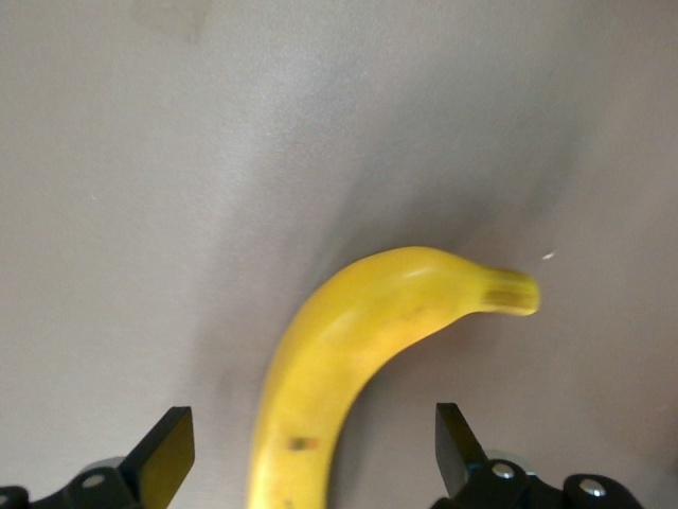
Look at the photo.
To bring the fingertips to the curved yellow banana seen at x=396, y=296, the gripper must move 1 inch right, 2 inches up and 0 inches back.
